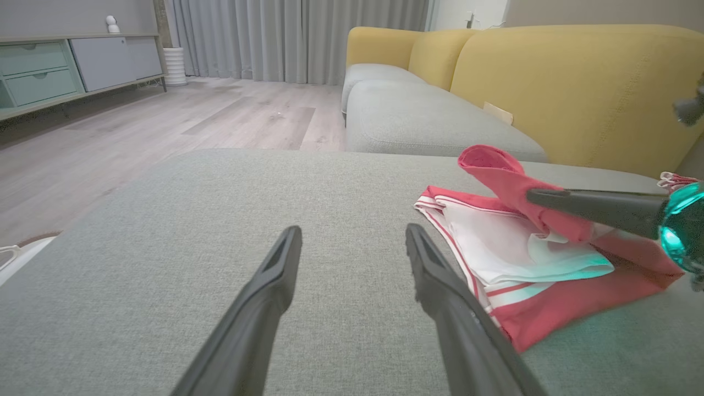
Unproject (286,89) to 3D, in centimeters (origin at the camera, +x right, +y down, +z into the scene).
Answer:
(-75.1, -138.0, 306.6)

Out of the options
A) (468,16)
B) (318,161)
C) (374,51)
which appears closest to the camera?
(318,161)

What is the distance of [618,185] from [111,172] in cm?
168.4

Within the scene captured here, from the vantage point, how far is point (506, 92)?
1039 millimetres

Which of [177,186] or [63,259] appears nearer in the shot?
[63,259]

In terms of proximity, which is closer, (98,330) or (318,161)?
(98,330)

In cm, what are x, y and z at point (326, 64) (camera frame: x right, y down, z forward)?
(-33.0, -189.1, 347.7)

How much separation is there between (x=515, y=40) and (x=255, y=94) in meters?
2.41

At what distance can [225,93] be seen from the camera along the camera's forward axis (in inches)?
104.62

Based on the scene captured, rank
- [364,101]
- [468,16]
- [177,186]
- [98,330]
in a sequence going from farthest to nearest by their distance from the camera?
[468,16], [364,101], [177,186], [98,330]

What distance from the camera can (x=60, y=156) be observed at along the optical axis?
124.6 centimetres

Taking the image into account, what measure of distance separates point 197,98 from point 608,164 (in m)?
2.88

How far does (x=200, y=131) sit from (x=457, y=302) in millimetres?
1941

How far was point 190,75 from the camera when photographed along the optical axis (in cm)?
347.8

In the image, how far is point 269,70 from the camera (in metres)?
3.49

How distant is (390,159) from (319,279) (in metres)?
0.30

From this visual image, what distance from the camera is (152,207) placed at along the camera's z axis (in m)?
0.32

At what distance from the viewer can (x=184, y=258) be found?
9.82 inches

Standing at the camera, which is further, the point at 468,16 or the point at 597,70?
the point at 468,16

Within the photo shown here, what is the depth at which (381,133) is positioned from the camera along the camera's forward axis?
2.423 feet

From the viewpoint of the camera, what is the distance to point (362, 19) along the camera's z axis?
3.21 m

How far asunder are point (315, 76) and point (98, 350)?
3.86m

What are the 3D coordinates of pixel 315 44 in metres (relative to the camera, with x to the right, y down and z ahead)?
(-0.458, -2.079, 3.349)
